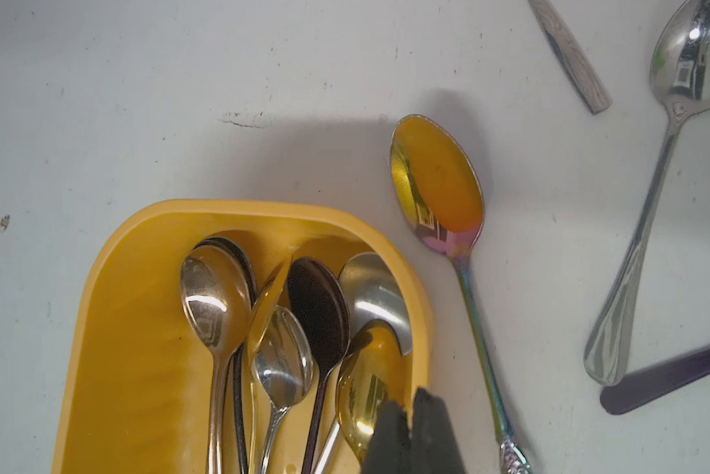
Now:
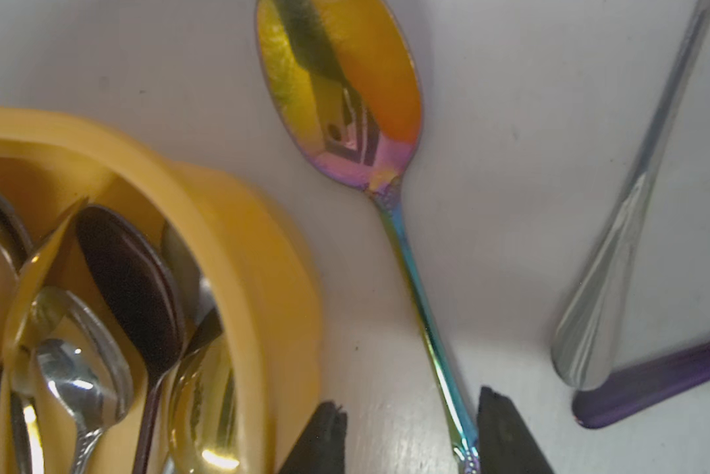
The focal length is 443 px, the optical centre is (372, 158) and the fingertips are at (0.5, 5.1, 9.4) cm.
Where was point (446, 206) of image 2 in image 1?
[507, 264]
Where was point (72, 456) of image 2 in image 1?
[267, 426]
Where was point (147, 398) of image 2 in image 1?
[319, 386]
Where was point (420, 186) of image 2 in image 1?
[489, 252]
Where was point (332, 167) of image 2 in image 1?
[428, 240]
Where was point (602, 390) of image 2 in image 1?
[620, 387]
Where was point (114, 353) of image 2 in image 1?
[304, 353]
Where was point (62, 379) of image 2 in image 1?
[268, 371]
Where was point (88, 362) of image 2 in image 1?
[285, 360]
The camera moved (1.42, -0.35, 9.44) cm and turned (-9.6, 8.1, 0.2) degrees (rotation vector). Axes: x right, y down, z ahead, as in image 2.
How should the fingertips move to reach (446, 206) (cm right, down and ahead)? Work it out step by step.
Same point in image 1: (507, 264)
Lens distortion: small, but non-square pixels can throw off triangulation
Depth by eye ≈ 13.5 cm
Right of the camera = (x - centre x) * depth / focal length = (446 - 372) * 13.5 / 443 = 2.3 cm
Down from the camera = (y - centre y) * depth / focal length = (206 - 158) * 13.5 / 443 = 1.5 cm
From the fingertips = (right, down, depth) - fingertips = (2.3, 1.5, 13.5) - (0.5, 5.1, 9.4) = (1.8, -3.6, 4.1) cm
Would closing now pinch that exact spot? no
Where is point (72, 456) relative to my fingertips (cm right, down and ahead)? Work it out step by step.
Same point in image 1: (267, 426)
Lens distortion: small
Without the rotation = (267, 426) rotated by (9.6, -8.1, -0.2) degrees = (211, 342)
Parallax in x = 211 - 72 = 139 px
Pixels from centre = 211 - 372 = -161 px
Depth = (focal length * move right - pixels from centre * move ahead) / parallax = (443 * 1.42 - (-161) * 9.44) / 139 = (629.06 - (-1519.84)) / 139 = 2148.9 / 139 = 15.5 cm
Right of the camera ≈ -10.6 cm
Down from the camera ≈ 9.7 cm
From the fingertips = (right, down, depth) - fingertips = (-10.6, 9.7, 15.5) - (0.5, 5.1, 9.4) = (-11.1, 4.6, 6.1) cm
Would closing now pinch that exact spot? no
